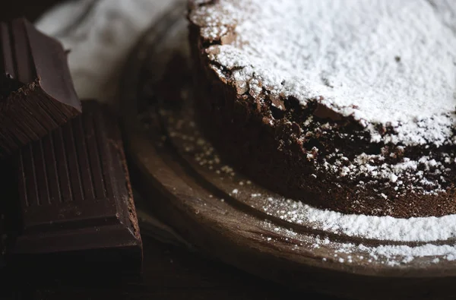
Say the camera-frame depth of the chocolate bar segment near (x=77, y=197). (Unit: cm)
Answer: 24.5 cm
